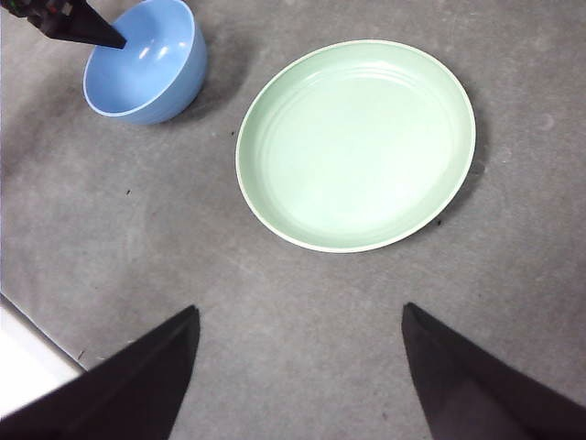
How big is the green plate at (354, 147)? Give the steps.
Actual size: about 19.7 cm
Opposite edges: (237, 146), (473, 146)
Size in pixels = 473 - 237 = 236 px
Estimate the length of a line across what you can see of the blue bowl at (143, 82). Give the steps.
Actual size: about 12.4 cm
Opposite edges: (87, 62), (206, 62)
Size in pixels = 206 - 87 = 119 px
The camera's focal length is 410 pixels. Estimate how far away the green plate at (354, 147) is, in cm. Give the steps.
Distance from the camera = focal length * actual size / size in pixels = 410 * 19.7 / 236 = 34.2 cm
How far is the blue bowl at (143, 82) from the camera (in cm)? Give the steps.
Distance from the camera = focal length * actual size / size in pixels = 410 * 12.4 / 119 = 42.7 cm
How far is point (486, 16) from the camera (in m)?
0.38
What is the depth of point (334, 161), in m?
0.37
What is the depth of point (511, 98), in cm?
34.8
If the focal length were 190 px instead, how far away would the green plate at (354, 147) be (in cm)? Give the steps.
Distance from the camera = focal length * actual size / size in pixels = 190 * 19.7 / 236 = 15.9 cm
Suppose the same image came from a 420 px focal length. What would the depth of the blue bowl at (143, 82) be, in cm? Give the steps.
Distance from the camera = focal length * actual size / size in pixels = 420 * 12.4 / 119 = 43.8 cm
